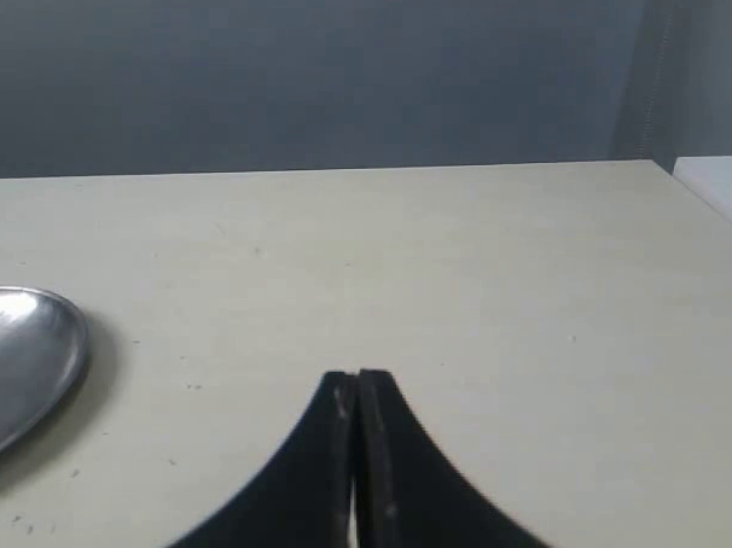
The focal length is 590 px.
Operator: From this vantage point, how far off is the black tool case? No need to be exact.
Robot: Black tool case not found
Operator: How far apart, point to point, are the surface at column 454, row 349 and the flat steel plate near column 19, row 351? No need to be exact.
Robot: 30 centimeters
Operator: how far away is the surface at column 126, row 124 from the camera in this shot
No need to be exact.
Robot: 84 centimeters
Operator: Range to the surface at column 321, row 293? No need to be exact.
Robot: 48 centimeters
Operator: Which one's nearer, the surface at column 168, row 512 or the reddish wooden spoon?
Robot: Not visible
